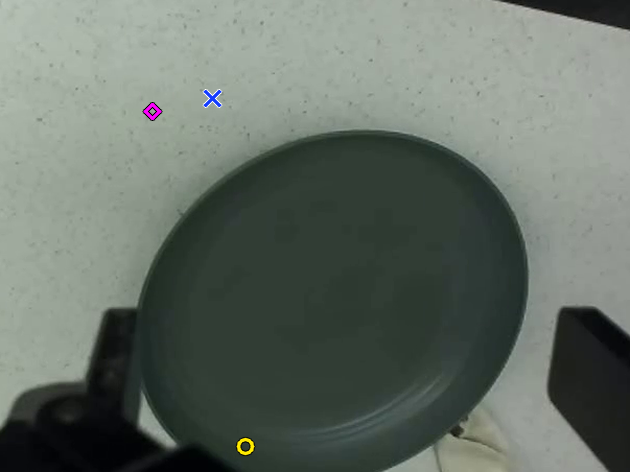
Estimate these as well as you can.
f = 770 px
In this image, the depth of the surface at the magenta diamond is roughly 429 millimetres.
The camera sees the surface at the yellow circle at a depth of 528 millimetres.
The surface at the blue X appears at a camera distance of 437 millimetres.
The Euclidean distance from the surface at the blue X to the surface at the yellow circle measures 242 millimetres.
